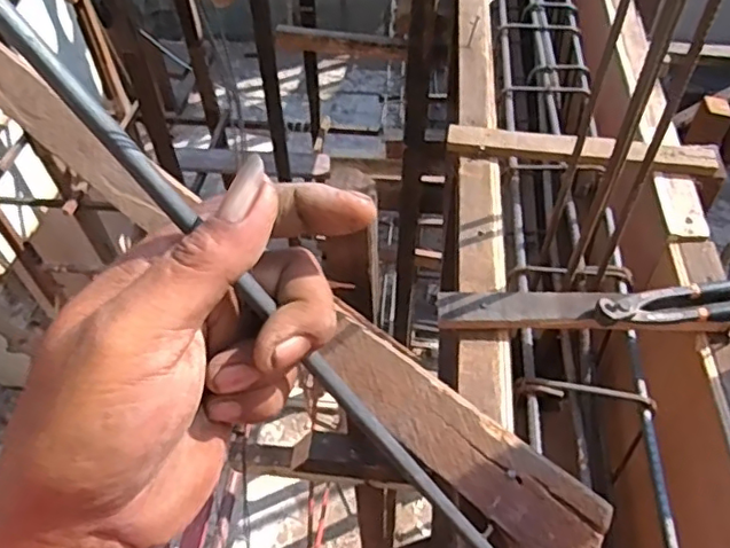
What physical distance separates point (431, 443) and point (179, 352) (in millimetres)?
387

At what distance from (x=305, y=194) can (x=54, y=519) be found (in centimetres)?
12.7

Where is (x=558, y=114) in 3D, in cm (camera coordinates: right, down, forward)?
(30.5, -25.2, 100.5)

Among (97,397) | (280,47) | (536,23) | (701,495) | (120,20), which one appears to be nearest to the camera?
(97,397)

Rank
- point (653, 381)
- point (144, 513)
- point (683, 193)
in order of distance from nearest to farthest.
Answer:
point (144, 513)
point (653, 381)
point (683, 193)

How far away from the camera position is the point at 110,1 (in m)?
2.319

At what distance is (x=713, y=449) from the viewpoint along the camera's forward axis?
61.4 cm

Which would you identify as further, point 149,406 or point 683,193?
point 683,193

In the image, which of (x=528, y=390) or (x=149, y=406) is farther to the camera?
(x=528, y=390)

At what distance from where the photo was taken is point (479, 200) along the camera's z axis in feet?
2.609

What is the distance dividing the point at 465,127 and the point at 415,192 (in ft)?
2.211

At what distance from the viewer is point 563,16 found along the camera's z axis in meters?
1.142

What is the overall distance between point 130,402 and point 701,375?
2.060ft

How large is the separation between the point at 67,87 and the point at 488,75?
2.857 feet

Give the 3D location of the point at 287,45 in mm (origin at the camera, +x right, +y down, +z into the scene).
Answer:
(-255, -751, 2116)

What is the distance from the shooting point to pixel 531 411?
26.42 inches

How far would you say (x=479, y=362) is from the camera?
65.3 centimetres

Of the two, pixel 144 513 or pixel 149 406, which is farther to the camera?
pixel 144 513

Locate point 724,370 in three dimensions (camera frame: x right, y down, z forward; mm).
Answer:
(366, 98, 645)

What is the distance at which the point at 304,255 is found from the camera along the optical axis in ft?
0.795

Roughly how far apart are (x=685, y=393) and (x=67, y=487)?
64.6 centimetres

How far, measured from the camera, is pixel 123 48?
251.5 centimetres

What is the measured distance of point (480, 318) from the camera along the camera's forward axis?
2.168 ft
